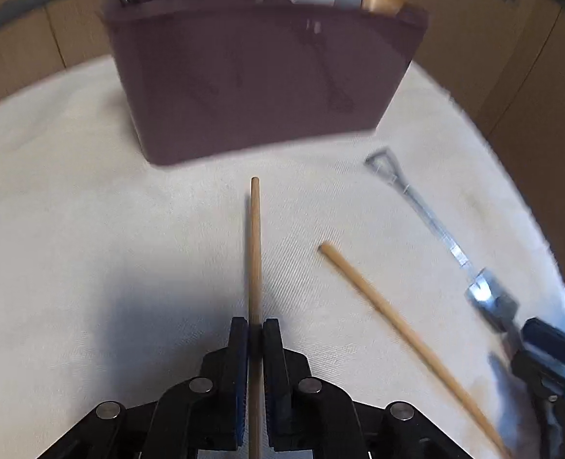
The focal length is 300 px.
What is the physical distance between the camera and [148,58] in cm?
10.7

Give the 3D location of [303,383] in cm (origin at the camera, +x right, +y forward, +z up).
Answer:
(0.7, 7.7, -4.3)

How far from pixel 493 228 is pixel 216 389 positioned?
0.218 m

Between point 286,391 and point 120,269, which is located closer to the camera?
point 286,391

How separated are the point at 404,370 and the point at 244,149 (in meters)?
0.161

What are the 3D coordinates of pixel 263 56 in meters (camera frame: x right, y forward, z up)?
(-0.007, 0.129, 0.085)

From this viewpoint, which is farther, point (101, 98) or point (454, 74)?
point (454, 74)

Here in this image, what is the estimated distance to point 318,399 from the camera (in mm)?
70

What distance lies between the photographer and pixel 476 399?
0.127 meters

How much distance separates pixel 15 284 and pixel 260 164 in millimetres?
172

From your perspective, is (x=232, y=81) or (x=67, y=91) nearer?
(x=232, y=81)

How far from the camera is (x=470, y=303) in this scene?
158 millimetres

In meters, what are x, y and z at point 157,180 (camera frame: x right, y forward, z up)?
(-0.075, 0.169, 0.030)

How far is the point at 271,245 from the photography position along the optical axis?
0.159 metres

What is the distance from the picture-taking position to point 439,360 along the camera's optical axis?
138mm

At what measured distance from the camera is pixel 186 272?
5.68 inches

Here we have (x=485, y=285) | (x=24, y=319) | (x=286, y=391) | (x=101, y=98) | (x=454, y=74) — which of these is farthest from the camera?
(x=454, y=74)

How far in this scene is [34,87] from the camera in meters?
0.214

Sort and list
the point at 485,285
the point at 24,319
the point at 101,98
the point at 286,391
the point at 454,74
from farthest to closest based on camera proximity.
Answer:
the point at 454,74
the point at 101,98
the point at 485,285
the point at 24,319
the point at 286,391

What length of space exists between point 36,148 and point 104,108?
0.216ft

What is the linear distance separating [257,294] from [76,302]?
0.097 metres

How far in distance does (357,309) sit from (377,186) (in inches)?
3.35

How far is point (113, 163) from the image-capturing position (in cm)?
17.2
